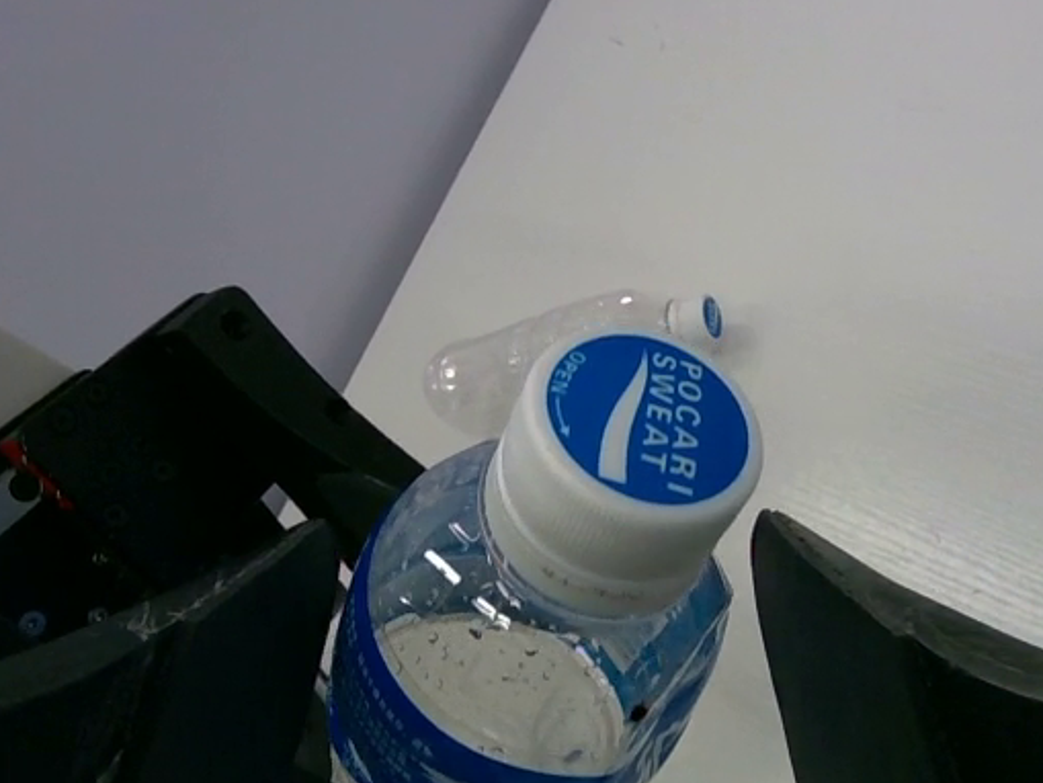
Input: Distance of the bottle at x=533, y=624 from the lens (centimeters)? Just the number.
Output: 11.1
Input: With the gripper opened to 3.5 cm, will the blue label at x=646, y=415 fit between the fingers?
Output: yes
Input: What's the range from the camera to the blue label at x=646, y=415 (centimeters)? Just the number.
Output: 9.4
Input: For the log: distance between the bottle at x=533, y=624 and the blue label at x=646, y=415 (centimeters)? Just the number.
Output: 3.6
